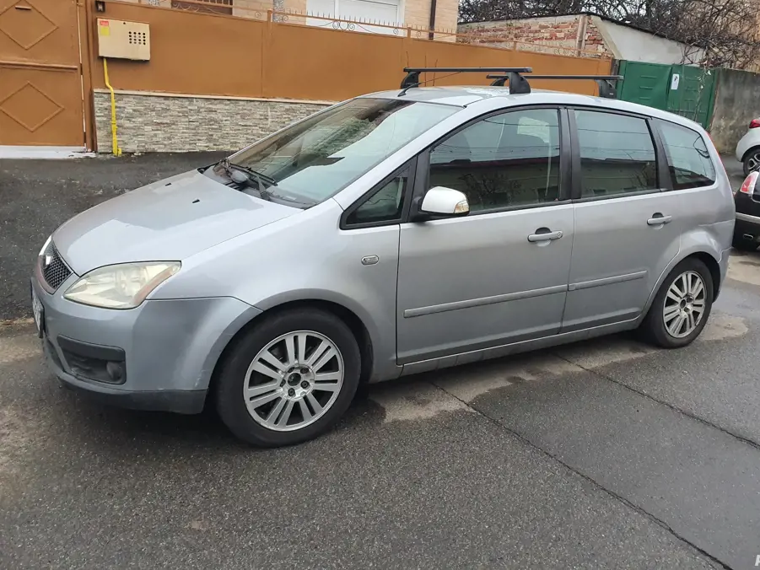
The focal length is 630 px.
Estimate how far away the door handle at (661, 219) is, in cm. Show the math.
Edge pixels: (646, 220), (671, 220)
Actual size ~ 14.6 cm
Size in pixels = 671 - 646 = 25 px
Distance from the camera = focal length * actual size / size in pixels = 630 * 14.6 / 25 = 367.9 cm
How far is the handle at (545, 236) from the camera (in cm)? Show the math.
Edge pixels: (527, 238), (563, 235)
Actual size ~ 18.1 cm
Size in pixels = sqrt((563 - 527)**2 + (238 - 235)**2) = 36 px
Distance from the camera = focal length * actual size / size in pixels = 630 * 18.1 / 36 = 316.8 cm
